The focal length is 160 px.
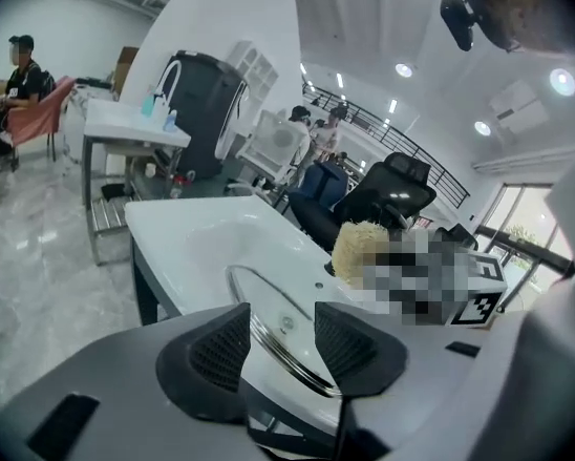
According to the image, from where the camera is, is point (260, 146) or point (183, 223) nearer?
point (183, 223)

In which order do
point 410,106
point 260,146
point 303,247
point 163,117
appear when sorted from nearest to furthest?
point 303,247
point 163,117
point 260,146
point 410,106

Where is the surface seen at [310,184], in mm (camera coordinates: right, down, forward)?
(205, -417, 1392)

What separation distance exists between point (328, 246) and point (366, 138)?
5.612m

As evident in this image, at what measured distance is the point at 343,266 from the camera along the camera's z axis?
0.712 feet

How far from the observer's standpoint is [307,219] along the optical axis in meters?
0.785

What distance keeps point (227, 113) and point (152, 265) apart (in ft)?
4.777

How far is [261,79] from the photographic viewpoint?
207.3 centimetres

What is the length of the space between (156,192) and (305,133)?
1.273 metres

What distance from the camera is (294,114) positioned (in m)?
1.400

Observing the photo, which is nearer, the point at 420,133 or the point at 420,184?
the point at 420,184

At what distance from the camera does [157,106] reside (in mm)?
591

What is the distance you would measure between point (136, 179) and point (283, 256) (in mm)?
1331

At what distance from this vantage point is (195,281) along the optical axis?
0.661ft

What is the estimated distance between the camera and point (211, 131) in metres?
1.118

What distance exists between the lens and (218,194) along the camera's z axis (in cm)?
141.6

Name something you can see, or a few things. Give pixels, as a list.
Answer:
- round clear glass pot lid (271, 310)

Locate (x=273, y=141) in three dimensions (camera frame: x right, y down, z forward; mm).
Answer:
(-126, -808, 1311)
